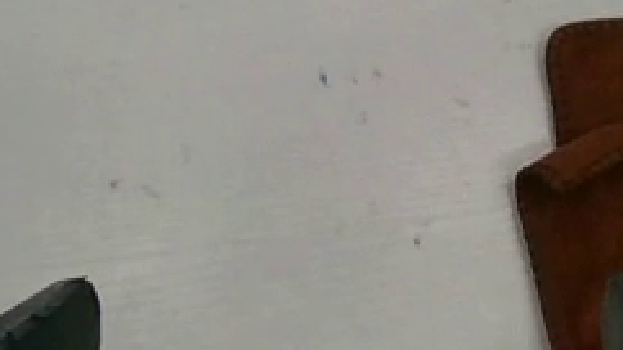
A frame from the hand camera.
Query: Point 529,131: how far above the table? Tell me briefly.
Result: Point 529,131 is 0.0 cm above the table.
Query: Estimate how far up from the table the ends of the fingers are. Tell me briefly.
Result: To bring its tips level with the table, the hand must descend 18.1 cm.
